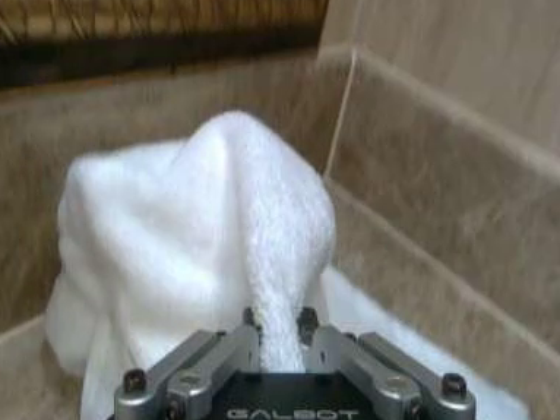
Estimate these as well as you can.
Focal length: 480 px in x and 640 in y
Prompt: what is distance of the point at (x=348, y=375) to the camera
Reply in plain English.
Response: Somewhere near 15.0cm.

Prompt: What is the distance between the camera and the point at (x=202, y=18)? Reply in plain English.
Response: The depth is 31.7cm.

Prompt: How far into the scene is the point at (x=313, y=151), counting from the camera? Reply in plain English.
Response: The depth is 51.1cm.

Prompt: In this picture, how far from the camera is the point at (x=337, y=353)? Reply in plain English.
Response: It's roughly 15.8cm from the lens.

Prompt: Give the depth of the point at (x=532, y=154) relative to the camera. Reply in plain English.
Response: Somewhere near 43.4cm.

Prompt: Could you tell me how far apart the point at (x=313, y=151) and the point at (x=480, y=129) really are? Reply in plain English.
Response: I'd say 16.1cm.

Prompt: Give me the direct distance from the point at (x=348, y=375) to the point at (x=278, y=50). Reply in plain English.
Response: ~29.9cm

